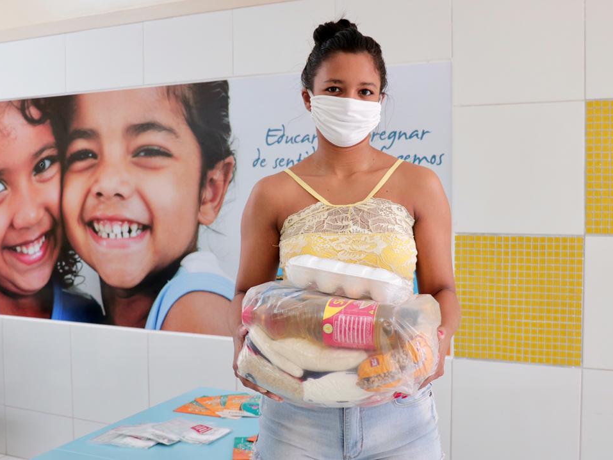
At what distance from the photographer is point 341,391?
1035 mm

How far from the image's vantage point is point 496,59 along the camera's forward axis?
265 centimetres

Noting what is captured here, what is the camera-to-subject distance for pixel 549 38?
2577 millimetres

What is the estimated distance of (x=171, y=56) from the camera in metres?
3.26

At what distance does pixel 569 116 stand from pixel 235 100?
1513 millimetres

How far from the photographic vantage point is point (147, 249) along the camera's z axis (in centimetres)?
334

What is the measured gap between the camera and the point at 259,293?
1.14 metres

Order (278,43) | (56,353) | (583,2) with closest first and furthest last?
(583,2) < (278,43) < (56,353)

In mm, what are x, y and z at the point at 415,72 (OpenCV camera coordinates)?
(472, -682, 2785)

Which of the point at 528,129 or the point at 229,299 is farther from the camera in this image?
the point at 229,299

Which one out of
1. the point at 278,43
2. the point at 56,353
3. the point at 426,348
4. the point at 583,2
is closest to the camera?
the point at 426,348

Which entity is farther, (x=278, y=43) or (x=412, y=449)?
(x=278, y=43)

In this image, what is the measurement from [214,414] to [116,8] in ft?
7.99

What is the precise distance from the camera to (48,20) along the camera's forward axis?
3.68 metres

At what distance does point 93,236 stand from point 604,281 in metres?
2.51

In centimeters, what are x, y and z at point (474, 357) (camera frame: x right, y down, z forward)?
(72, 54, 275)

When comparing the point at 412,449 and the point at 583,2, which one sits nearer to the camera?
the point at 412,449

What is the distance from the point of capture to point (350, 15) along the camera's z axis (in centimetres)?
291

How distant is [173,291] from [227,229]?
452 millimetres

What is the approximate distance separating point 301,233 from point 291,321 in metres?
0.25

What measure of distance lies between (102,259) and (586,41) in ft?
8.37

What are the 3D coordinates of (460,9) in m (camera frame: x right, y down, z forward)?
(0.64, -0.92, 2.70)

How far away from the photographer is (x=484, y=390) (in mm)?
2731
